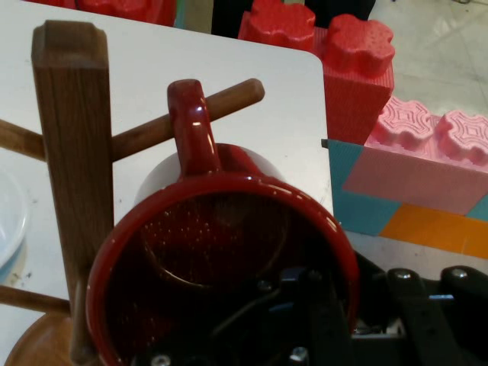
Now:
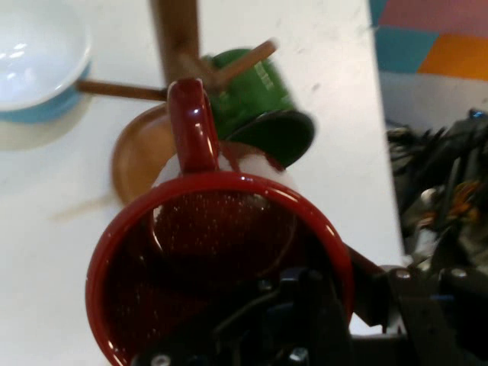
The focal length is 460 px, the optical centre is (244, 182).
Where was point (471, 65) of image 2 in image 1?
[432, 234]
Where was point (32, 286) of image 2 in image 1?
out of view
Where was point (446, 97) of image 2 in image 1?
[408, 264]
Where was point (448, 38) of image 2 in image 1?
[409, 208]
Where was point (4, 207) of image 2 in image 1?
out of view
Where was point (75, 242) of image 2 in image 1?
out of view
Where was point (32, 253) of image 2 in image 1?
out of view
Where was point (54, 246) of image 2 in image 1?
out of view
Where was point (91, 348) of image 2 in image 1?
out of view
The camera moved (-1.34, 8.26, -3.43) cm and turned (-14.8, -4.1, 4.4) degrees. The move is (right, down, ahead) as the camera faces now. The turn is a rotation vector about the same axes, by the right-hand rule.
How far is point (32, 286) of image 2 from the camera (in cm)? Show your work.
Same point in image 1: out of view, so can't triangulate
Depth ≈ 39.9 cm
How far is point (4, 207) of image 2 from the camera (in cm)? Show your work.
Same point in image 1: out of view, so can't triangulate
Depth ≈ 42.7 cm
